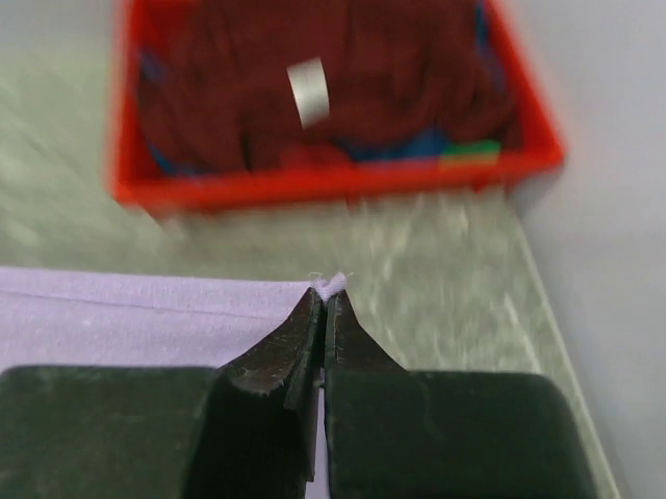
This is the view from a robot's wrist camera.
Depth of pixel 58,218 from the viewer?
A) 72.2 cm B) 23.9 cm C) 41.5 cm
C) 41.5 cm
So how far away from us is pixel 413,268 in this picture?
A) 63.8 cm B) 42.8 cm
B) 42.8 cm
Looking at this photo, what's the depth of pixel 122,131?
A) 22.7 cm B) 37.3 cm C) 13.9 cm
B) 37.3 cm
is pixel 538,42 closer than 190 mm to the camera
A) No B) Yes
A) No
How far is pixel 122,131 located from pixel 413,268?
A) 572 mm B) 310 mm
B) 310 mm
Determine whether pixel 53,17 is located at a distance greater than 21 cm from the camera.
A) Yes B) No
A) Yes
